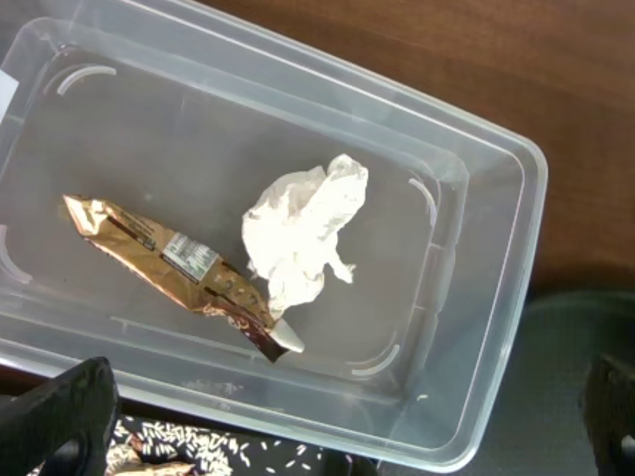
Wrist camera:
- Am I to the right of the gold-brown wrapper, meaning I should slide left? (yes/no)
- yes
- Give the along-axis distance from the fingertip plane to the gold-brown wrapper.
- 18.2 centimetres or so.
